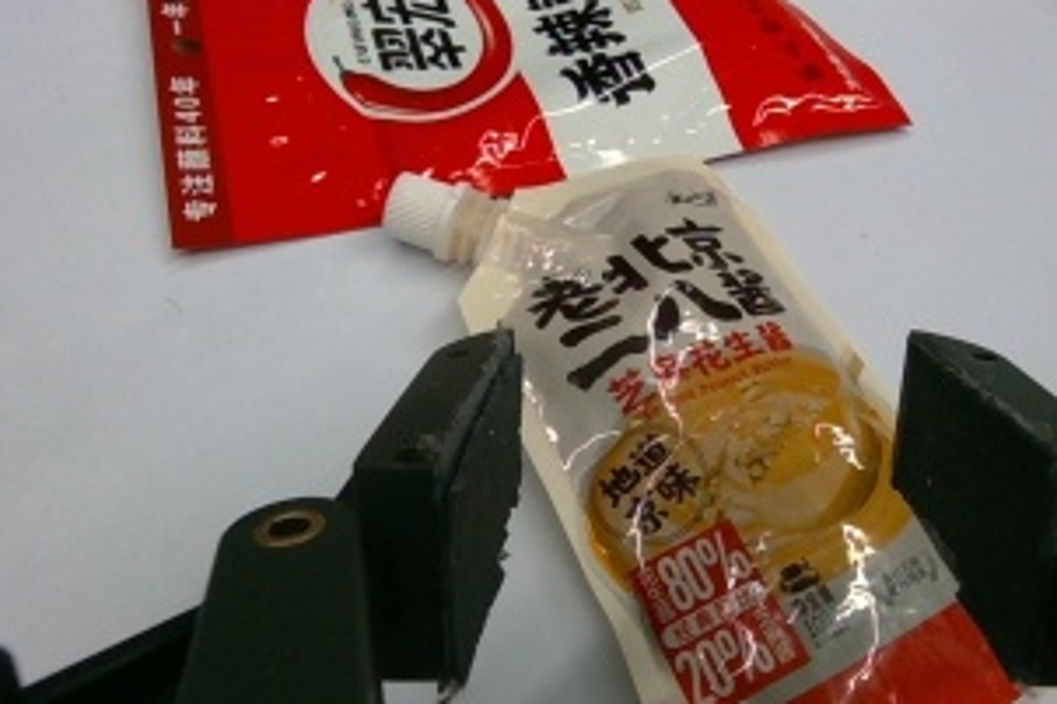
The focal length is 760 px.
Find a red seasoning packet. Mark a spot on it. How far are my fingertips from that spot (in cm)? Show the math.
Where the fingertips would meet: at (709, 390), depth ≈ 11.4 cm
Red seasoning packet: at (502, 54), depth ≈ 24.4 cm
Ahead = object depth − fingertip depth = 24.4 − 11.4 = 13.0 cm
Right of the fingertips ≈ -5.5 cm
Down from the fingertips ≈ -10.0 cm
Distance = √(ahead² + right² + down²) = √(13.0² + (-5.5)² + (-10.0)²) = 17.3 cm
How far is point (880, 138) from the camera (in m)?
0.257
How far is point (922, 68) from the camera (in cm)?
28.8
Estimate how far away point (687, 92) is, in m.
0.240
